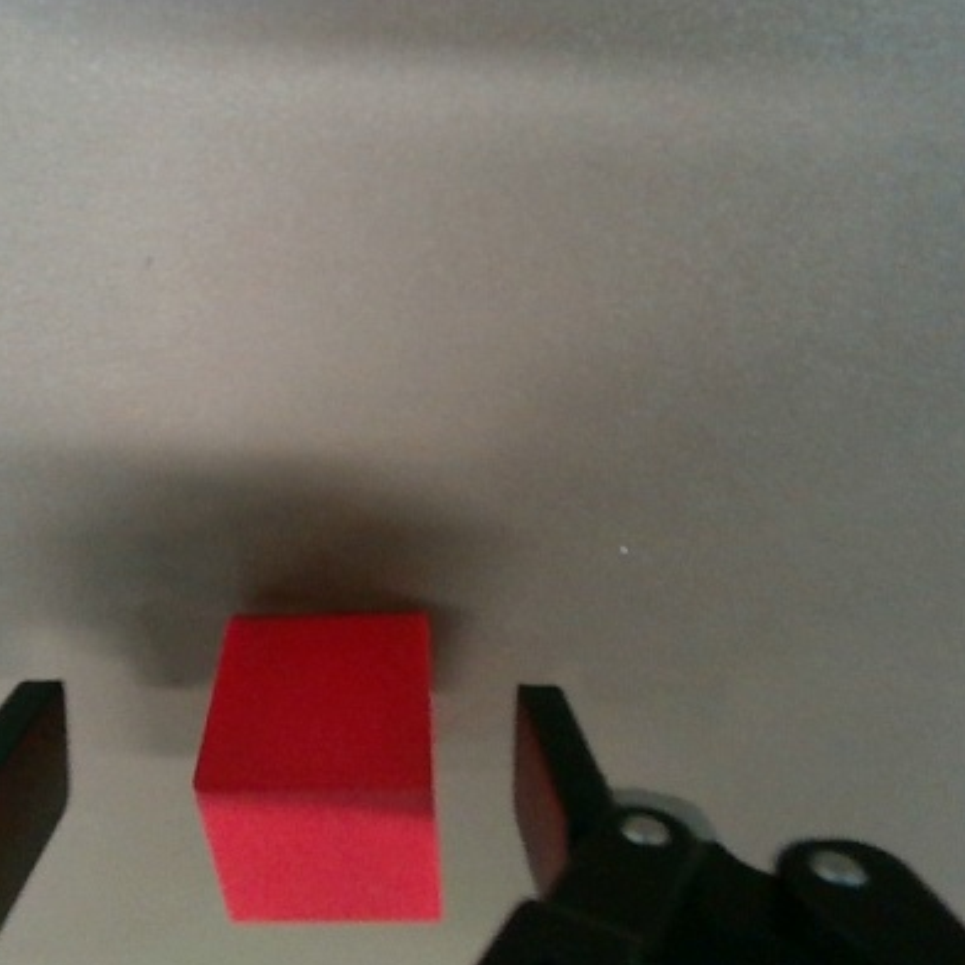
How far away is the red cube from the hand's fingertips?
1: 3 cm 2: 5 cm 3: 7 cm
1
